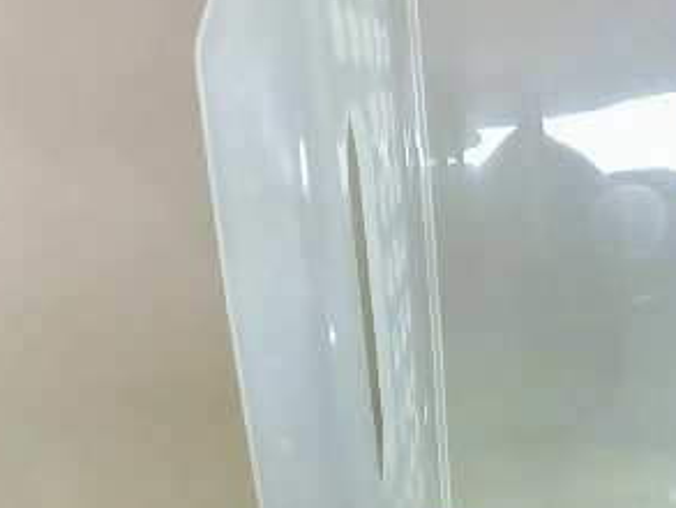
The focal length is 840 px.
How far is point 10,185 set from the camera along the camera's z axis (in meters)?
0.217

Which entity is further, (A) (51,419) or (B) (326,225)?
(A) (51,419)

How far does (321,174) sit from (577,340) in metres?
0.138

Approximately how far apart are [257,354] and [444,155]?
0.406ft

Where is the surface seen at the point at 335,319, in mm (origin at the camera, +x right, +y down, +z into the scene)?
(0, 8, 97)

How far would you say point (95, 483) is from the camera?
23.6 centimetres

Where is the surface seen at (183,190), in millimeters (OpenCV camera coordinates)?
(-39, -16, 206)

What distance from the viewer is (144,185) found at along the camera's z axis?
20.8cm

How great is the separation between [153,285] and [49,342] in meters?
0.039

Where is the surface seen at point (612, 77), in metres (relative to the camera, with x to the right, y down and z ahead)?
(0.067, -0.044, 0.196)

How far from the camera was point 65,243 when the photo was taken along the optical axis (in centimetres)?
21.7

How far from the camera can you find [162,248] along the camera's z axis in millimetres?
211

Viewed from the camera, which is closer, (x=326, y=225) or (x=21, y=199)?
(x=326, y=225)

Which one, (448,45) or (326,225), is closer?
(326,225)

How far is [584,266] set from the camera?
20.7 centimetres

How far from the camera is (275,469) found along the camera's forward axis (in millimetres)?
94

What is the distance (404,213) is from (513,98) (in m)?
0.039

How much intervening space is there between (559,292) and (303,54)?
5.37 inches

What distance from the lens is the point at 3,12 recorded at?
205 millimetres

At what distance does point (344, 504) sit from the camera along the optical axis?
0.099 metres
